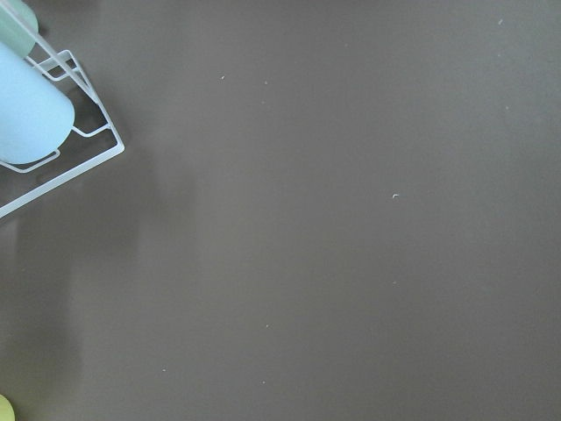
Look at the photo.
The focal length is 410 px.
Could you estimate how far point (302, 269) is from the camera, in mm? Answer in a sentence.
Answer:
Relative to the camera, point (302, 269) sits at a depth of 385 mm.
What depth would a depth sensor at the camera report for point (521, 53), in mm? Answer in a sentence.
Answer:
Along the camera's viewing axis, point (521, 53) is 433 mm out.
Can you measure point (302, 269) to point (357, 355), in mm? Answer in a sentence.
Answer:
Point (302, 269) and point (357, 355) sit about 90 mm from each other.
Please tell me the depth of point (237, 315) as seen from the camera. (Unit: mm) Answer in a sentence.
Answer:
The camera is separated from point (237, 315) by 377 mm.
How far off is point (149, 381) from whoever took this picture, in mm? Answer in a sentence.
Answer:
Point (149, 381) lies at roughly 365 mm from the camera.
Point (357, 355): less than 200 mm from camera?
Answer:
No.
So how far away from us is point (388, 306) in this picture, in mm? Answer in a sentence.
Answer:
From where the picture was taken, point (388, 306) is about 375 mm away.
